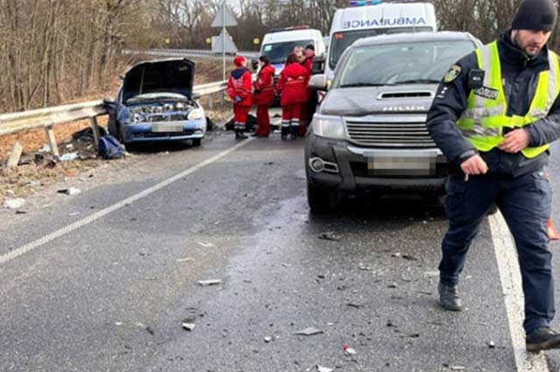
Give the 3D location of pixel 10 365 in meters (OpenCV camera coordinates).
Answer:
(-1.47, 0.98, 3.29)

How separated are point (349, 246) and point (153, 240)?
1790 mm

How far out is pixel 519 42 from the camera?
10.7 ft

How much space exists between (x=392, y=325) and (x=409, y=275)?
91 cm

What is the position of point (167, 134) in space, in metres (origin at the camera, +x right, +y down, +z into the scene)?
(-2.05, -0.94, 10.93)

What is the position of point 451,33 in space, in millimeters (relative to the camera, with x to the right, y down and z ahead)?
(2061, -1835, 7248)

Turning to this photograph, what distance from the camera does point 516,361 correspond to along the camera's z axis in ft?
10.5

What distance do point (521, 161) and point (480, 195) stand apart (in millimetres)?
298

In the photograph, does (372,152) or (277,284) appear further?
(372,152)

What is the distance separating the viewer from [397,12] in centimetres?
1224

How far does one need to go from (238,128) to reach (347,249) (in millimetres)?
7801

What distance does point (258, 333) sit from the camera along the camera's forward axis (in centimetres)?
361

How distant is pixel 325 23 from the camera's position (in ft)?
204

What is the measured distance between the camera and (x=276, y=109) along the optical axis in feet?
60.5

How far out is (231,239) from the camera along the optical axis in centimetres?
553

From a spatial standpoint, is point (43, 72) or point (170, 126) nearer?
point (170, 126)

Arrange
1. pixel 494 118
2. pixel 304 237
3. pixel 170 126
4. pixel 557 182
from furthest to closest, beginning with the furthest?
pixel 170 126 > pixel 557 182 > pixel 304 237 > pixel 494 118

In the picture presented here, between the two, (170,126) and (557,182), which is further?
(170,126)

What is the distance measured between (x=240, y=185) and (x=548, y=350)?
5074mm

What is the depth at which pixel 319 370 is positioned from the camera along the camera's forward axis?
3.16 m

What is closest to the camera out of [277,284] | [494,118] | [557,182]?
[494,118]

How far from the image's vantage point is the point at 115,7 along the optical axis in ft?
100

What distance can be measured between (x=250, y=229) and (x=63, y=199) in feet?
9.26
